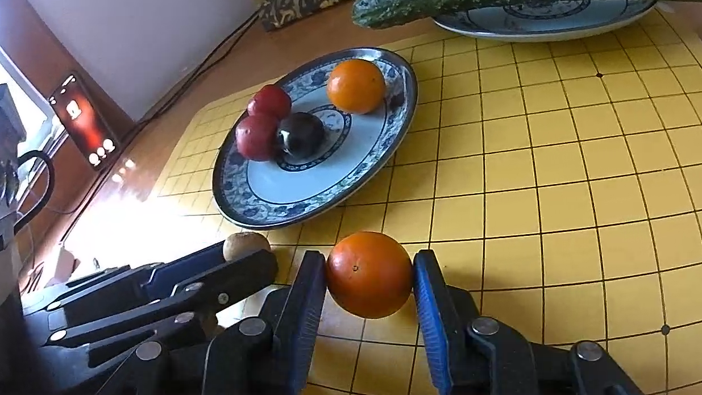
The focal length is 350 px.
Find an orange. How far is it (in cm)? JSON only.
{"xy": [369, 282], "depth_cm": 10.7}
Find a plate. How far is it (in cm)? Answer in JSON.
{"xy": [280, 210], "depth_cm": 18.7}
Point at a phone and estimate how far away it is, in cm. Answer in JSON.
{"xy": [82, 127], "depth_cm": 41.2}
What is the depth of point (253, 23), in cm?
47.9
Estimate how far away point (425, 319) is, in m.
0.093
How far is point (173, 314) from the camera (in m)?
0.103
